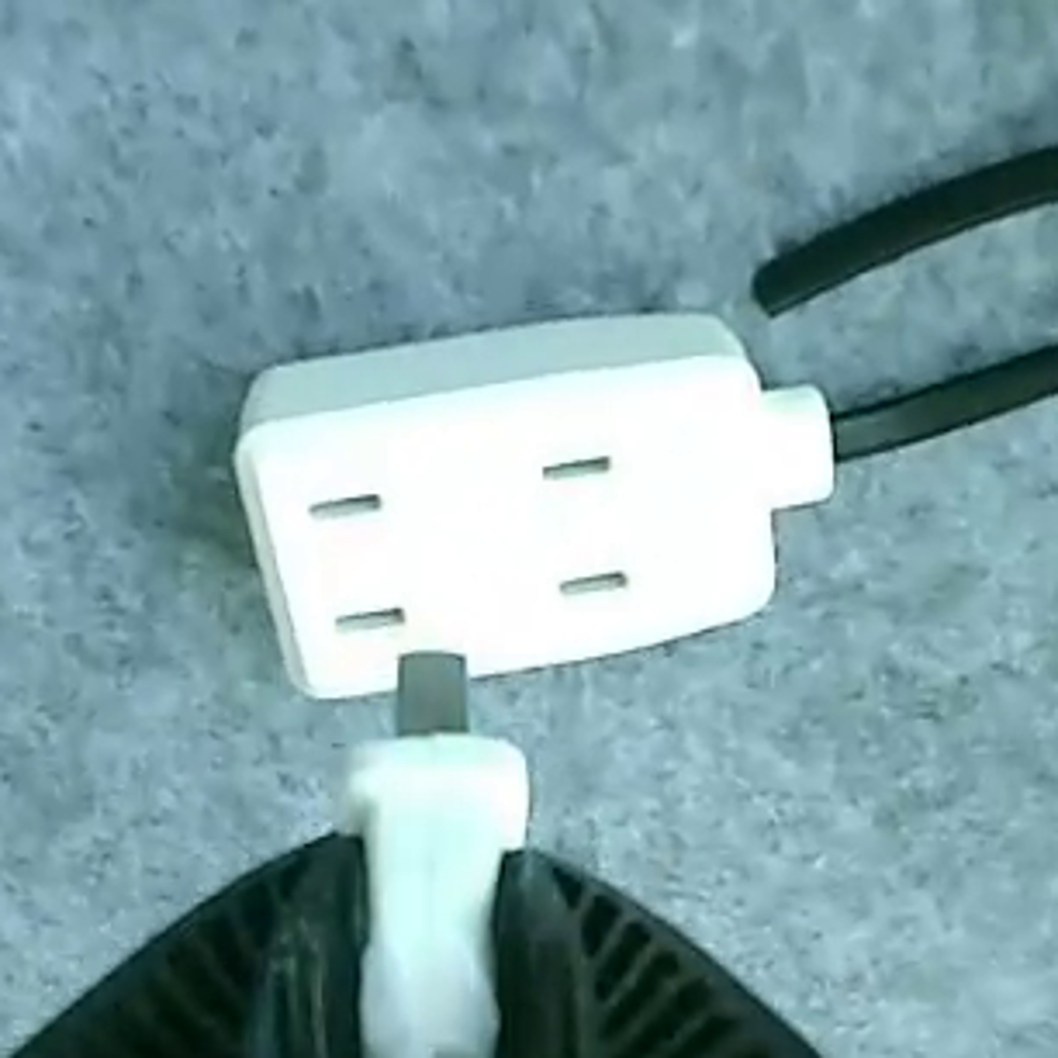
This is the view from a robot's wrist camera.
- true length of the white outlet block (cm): 5.8
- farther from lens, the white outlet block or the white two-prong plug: white outlet block
